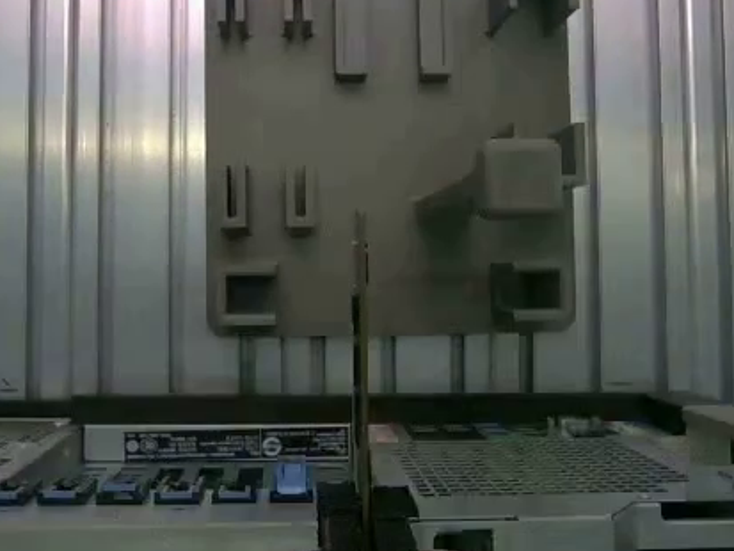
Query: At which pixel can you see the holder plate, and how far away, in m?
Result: [391, 150], 0.39 meters
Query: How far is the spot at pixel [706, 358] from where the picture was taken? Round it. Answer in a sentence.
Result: The spot at pixel [706, 358] sits about 0.42 meters away.
